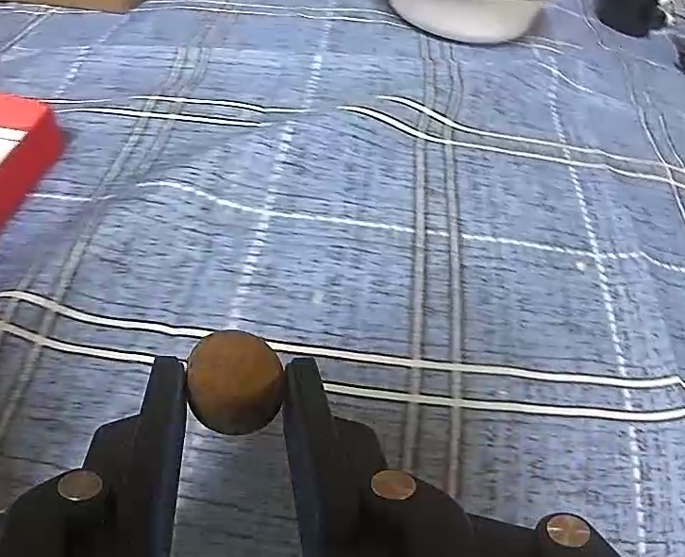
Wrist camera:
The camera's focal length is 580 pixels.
[request] Which is farther away in this picture, the point at column 683, row 96 or the point at column 309, row 89? Reply in plain English.
[reply] In this photo, of the point at column 683, row 96 and the point at column 309, row 89, the more distant one is the point at column 683, row 96.
[request] If I drew a straight line from the point at column 355, row 87 to the point at column 136, row 39, how long would it be? Reply in plain English.
[reply] In the real scene, the point at column 355, row 87 and the point at column 136, row 39 are separated by 16.3 cm, point to point.
[request] Tell me the distance between the camera and the point at column 355, row 87. Reply in plain English.
[reply] The range from the camera to the point at column 355, row 87 is 32.6 cm.
[request] How far apart, point to point, are the point at column 309, row 89 and the point at column 466, row 315? Reply in plain English.
[reply] The point at column 309, row 89 and the point at column 466, row 315 are 17.2 cm apart.
[request] Is the camera closer to the point at column 98, row 329 than to the point at column 157, row 46? Reply YES or NO.
[reply] YES
[request] Estimate the camera's range to the point at column 466, row 315. Reply in plain English.
[reply] Along the camera's viewing axis, the point at column 466, row 315 is 22.8 cm out.
[request] Work out how far the point at column 136, row 39 is from the camera's viewpoint. Reply in plain English.
[reply] In this image, the depth of the point at column 136, row 39 is roughly 36.1 cm.
